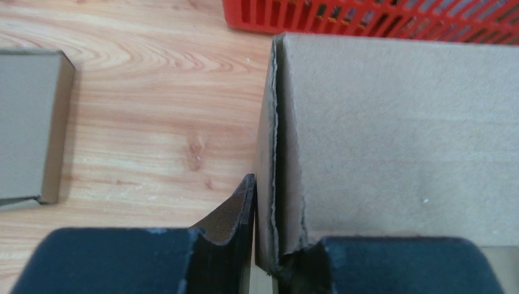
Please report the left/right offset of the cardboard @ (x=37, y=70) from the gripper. 18.9 centimetres to the left.
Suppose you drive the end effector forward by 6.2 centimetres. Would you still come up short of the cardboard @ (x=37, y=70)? Yes.
